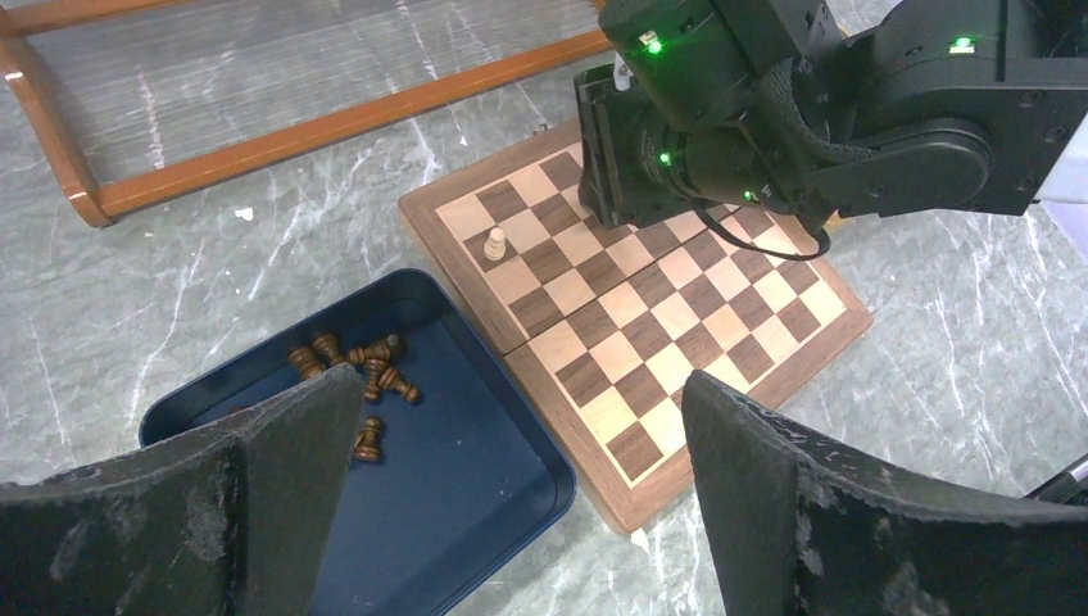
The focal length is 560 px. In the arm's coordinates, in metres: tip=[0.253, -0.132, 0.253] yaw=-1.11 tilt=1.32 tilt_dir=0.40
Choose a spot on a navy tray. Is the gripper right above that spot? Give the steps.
Navy tray: pixel (449, 494)
Going straight down, the gripper lands at: (451, 485)
Error right in the picture ≈ 0.000 m
Error up in the picture ≈ -0.006 m
Picture right, in the arm's axes = (cos(yaw), sin(yaw)) = (cos(-1.11), sin(-1.11)) = (0.445, -0.896)
Picture up, in the arm's axes = (-sin(yaw), cos(yaw)) = (0.896, 0.445)
Move = error right * picture right + error up * picture up = 0.000 * (0.445, -0.896) + (-0.006) * (0.896, 0.445) = (-0.005, -0.003) m
New position = tip + move = (0.253, -0.132) + (-0.005, -0.003) = (0.248, -0.135) m
Distance to move = sqrt((-0.005)^2 + (-0.003)^2) = 0.006 m
Lined up (within 0.02 m)? 0.006 < 0.02, so yes
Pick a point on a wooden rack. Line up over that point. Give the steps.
Wooden rack: pixel (257, 141)
Going straight down, the gripper lands at: (451, 485)
Error right in the picture ≈ -0.163 m
Error up in the picture ≈ 0.236 m
Picture right, in the arm's axes = (cos(yaw), sin(yaw)) = (cos(-1.11), sin(-1.11)) = (0.445, -0.896)
Picture up, in the arm's axes = (-sin(yaw), cos(yaw)) = (0.896, 0.445)
Move = error right * picture right + error up * picture up = -0.163 * (0.445, -0.896) + 0.236 * (0.896, 0.445) = (0.139, 0.251) m
New position = tip + move = (0.253, -0.132) + (0.139, 0.251) = (0.392, 0.119) m
Distance to move = sqrt(0.139^2 + 0.251^2) = 0.287 m
Already lined up (within 0.02 m)? 0.287 >= 0.02, so no
